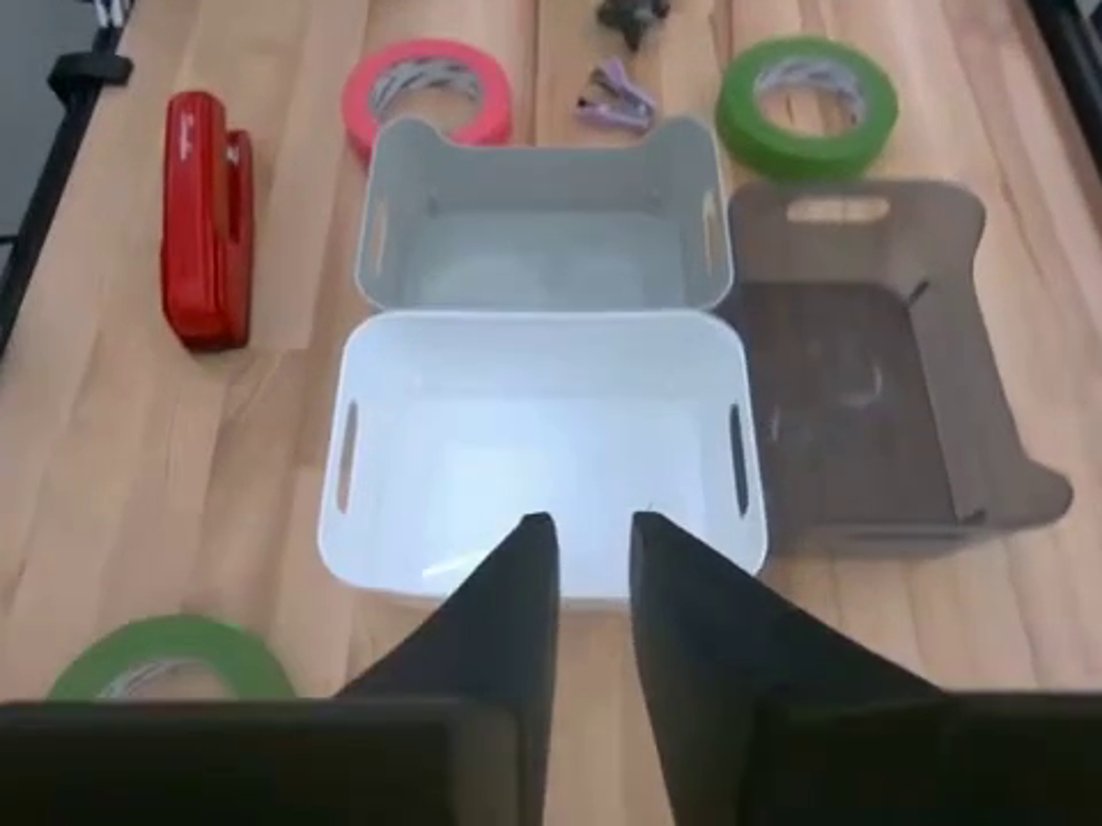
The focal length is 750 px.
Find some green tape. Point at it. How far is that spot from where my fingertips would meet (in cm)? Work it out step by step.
Where the fingertips would meet: pixel (598, 545), depth ≈ 10.9 cm
Green tape: pixel (795, 60), depth ≈ 53.1 cm
Ahead = object depth − fingertip depth = 53.1 − 10.9 = 42.2 cm
Right of the fingertips ≈ 18.3 cm
Down from the fingertips ≈ -27.6 cm
Straight-line distance = √(ahead² + right² + down²) = √(42.2² + 18.3² + (-27.6)²) = 53.6 cm
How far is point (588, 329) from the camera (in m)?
0.370
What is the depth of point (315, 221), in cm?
50.0
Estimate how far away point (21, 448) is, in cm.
43.3
